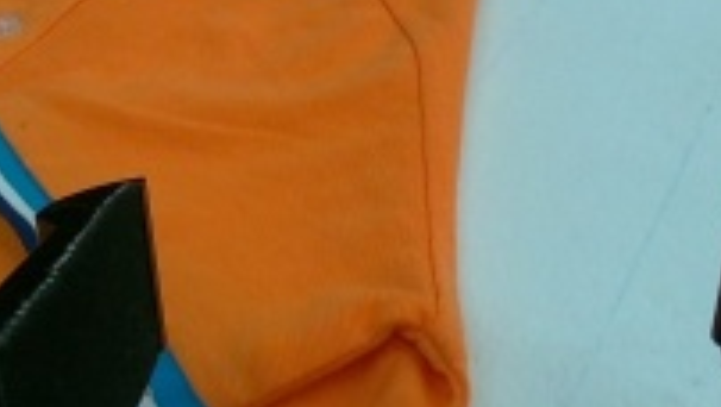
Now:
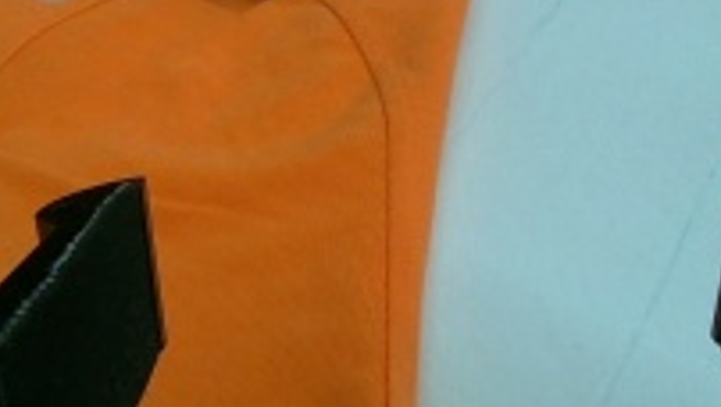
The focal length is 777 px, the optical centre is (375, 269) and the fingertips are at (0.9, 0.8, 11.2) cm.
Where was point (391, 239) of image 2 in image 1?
[427, 151]
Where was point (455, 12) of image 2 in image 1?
out of view
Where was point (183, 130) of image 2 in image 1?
[228, 71]
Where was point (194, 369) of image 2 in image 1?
[250, 259]
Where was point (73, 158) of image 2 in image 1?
[128, 93]
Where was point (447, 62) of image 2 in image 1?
[468, 14]
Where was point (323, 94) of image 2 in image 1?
[355, 41]
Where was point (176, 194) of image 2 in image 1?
[225, 121]
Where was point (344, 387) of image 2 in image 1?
[393, 263]
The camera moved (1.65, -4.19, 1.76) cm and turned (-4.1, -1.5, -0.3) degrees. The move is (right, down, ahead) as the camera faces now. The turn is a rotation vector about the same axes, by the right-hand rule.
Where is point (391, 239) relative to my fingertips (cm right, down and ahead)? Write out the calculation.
Same point in image 1: (427, 151)
Lens distortion: small
Without the rotation = (427, 151) rotated by (4.1, 1.5, 0.3) degrees = (449, 93)
Disparity in y = 93 - 239 = -146 px
Pixels from centre = 93 - 269 = -176 px
Depth = (focal length × move down - pixels from centre × move ahead) / disparity = (777 × (-4.19) - (-176) × 1.76) / (-146) = (-3255.63 - (-309.76)) / (-146) = -2945.87 / (-146) = 20.2 cm
Right of the camera = (x - centre x) × depth / focal length = (391 - 375) × 20.2 / 777 = 0.4 cm
Down from the camera = (y - centre y) × depth / focal length = (239 - 269) × 20.2 / 777 = -0.8 cm
From the fingertips = (right, down, depth) - fingertips = (0.4, -0.8, 20.2) - (0.9, 0.8, 11.2) = (-0.5, -1.6, 9.0) cm
Would the fingertips close on that exact spot? no
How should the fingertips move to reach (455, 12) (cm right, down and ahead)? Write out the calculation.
Same point in image 1: out of view, so can't triangulate
Depth by eye ≈ 25.8 cm
Right of the camera = (x - centre x) × depth / focal length = (455 - 375) × 25.8 / 777 = 2.7 cm
Down from the camera = (y - centre y) × depth / focal length = (12 - 269) × 25.8 / 777 = -8.5 cm
From the fingertips = (right, down, depth) - fingertips = (2.7, -8.5, 25.8) - (0.9, 0.8, 11.2) = (1.8, -9.3, 14.6) cm
Would the fingertips close on that exact spot? no
